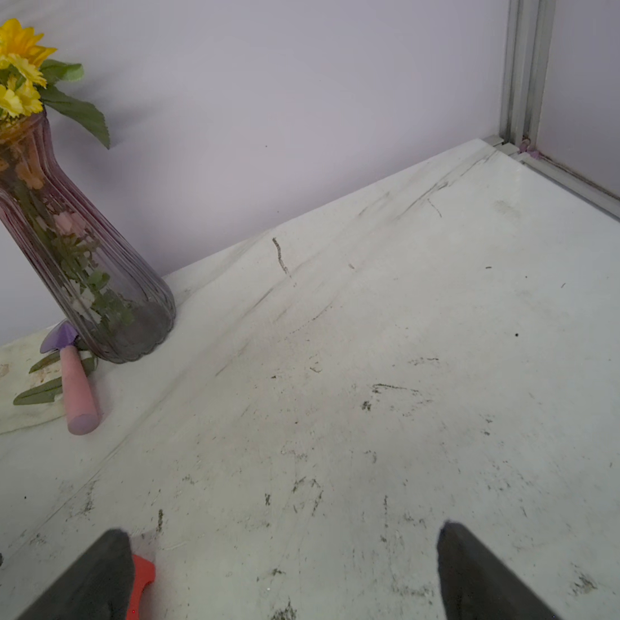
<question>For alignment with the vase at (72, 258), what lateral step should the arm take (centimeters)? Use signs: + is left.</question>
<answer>+17.7</answer>
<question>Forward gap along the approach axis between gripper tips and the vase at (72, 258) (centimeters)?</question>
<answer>26.3</answer>
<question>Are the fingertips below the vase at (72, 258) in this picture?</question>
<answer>yes</answer>
